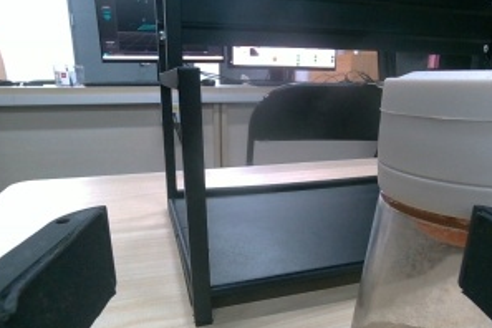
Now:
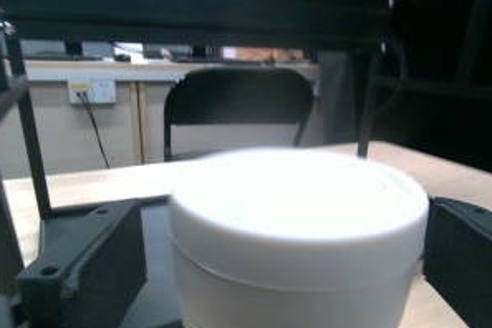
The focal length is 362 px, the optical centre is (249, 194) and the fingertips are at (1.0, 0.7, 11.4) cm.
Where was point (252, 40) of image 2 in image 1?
[353, 43]
